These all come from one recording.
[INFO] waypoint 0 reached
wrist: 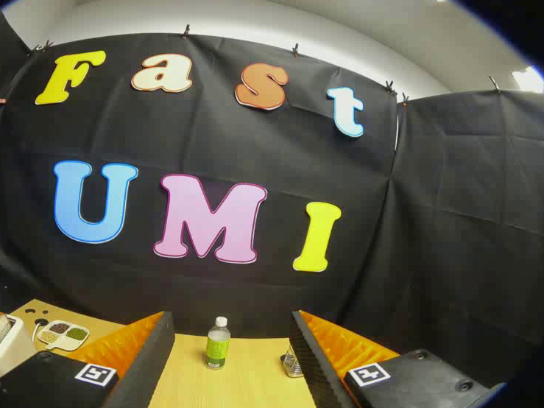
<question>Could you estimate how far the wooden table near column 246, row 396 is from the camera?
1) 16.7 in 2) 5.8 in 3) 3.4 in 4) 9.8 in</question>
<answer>1)</answer>
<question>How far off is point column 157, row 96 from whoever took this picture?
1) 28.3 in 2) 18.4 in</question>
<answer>1)</answer>
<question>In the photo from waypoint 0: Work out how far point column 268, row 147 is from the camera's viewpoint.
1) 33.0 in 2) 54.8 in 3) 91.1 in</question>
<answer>1)</answer>
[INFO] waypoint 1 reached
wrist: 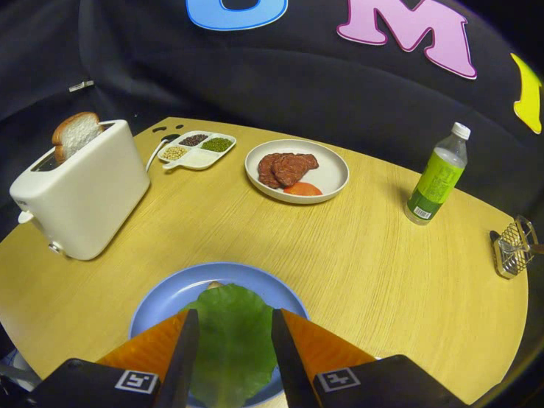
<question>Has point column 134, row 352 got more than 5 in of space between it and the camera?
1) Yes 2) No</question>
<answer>2)</answer>
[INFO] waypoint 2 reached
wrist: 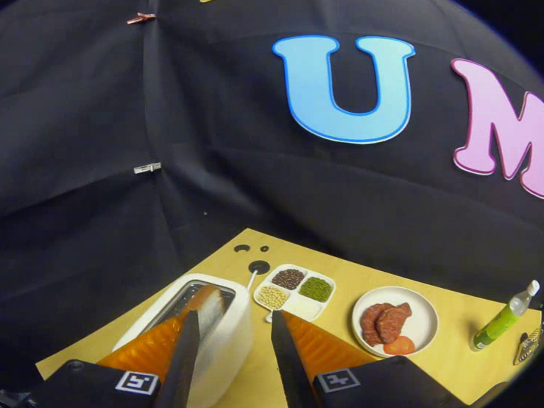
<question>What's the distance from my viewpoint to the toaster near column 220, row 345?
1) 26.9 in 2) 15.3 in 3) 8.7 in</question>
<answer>3)</answer>
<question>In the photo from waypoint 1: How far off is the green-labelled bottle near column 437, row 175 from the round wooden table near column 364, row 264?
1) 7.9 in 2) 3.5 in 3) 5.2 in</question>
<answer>1)</answer>
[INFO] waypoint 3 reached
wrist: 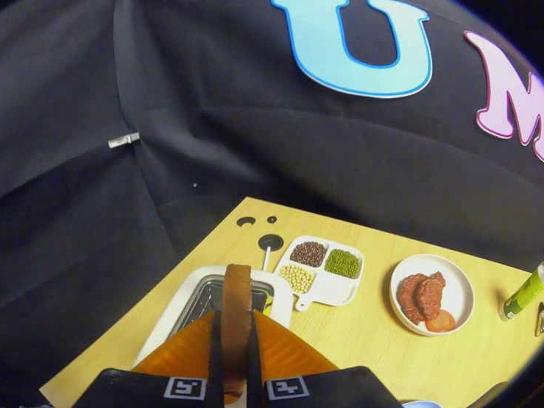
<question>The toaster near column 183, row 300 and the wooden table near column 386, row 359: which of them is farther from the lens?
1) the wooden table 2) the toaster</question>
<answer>1)</answer>
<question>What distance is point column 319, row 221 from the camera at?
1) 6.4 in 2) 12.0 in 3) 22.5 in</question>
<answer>3)</answer>
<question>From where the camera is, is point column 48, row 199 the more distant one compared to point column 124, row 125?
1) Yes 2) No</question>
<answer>2)</answer>
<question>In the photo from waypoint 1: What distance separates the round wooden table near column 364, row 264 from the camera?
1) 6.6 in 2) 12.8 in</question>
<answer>2)</answer>
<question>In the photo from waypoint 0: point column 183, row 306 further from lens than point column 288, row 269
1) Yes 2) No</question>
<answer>2)</answer>
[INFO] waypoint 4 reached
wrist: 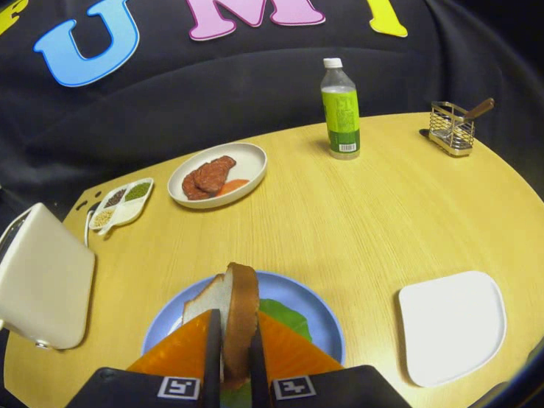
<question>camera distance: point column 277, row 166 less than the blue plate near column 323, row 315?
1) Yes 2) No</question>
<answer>2)</answer>
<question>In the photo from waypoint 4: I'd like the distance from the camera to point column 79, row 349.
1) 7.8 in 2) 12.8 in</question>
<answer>1)</answer>
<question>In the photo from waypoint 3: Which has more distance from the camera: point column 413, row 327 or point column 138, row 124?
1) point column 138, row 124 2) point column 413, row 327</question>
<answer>1)</answer>
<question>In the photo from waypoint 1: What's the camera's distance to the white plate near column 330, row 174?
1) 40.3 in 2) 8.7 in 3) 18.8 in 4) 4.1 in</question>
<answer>3)</answer>
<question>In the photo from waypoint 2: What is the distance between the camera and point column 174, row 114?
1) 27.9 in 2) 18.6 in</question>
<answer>1)</answer>
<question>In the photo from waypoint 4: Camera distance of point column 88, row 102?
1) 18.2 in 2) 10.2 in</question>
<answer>1)</answer>
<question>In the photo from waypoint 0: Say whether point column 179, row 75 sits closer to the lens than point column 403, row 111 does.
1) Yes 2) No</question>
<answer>1)</answer>
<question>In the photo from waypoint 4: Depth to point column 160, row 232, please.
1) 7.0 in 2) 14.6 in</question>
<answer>2)</answer>
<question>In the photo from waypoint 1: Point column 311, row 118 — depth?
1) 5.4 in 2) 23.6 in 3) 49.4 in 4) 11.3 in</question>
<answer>2)</answer>
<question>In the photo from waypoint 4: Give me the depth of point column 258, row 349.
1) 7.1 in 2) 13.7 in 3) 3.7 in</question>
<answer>3)</answer>
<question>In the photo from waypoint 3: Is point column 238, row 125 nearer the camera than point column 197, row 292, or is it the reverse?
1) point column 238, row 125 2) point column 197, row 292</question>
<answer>2)</answer>
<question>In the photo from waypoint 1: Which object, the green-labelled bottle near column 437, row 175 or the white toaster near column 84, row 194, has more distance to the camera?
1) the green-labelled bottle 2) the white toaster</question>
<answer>1)</answer>
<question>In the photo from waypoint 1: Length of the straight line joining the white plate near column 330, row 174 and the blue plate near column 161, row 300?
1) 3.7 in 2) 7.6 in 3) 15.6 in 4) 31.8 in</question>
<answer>3)</answer>
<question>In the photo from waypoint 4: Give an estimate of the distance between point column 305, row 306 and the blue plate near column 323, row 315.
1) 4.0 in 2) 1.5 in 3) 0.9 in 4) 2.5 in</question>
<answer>3)</answer>
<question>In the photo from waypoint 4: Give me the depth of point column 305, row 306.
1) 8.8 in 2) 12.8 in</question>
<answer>1)</answer>
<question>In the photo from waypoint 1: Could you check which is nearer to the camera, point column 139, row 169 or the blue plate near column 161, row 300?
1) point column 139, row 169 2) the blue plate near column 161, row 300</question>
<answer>2)</answer>
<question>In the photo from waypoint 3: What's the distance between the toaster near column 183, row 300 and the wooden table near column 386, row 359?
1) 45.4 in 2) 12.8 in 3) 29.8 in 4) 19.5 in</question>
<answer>2)</answer>
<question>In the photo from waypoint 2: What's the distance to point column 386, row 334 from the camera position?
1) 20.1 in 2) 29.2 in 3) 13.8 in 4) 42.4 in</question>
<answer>3)</answer>
